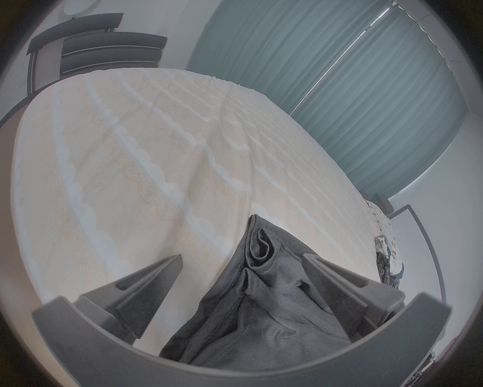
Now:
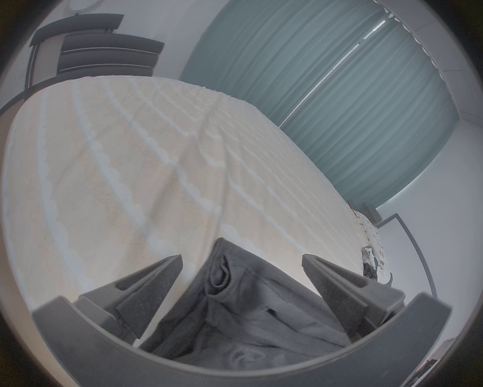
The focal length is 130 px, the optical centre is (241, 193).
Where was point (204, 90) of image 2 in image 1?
[215, 79]
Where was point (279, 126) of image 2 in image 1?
[290, 114]
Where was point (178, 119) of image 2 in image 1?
[197, 106]
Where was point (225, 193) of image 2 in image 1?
[252, 174]
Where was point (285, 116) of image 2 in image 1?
[296, 103]
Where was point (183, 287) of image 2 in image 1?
[221, 263]
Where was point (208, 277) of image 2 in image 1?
[249, 250]
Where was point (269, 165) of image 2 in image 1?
[286, 150]
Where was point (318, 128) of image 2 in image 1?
[329, 115]
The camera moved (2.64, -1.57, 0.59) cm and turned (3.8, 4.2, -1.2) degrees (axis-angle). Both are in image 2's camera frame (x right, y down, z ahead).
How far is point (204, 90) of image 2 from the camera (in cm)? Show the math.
Same point in image 1: (215, 79)
Lens distortion: too large to triangulate
Estimated depth ≈ 50.0 cm
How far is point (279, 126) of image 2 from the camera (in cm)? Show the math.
Same point in image 1: (290, 114)
Lens distortion: too large to triangulate
Estimated depth ≈ 139.7 cm
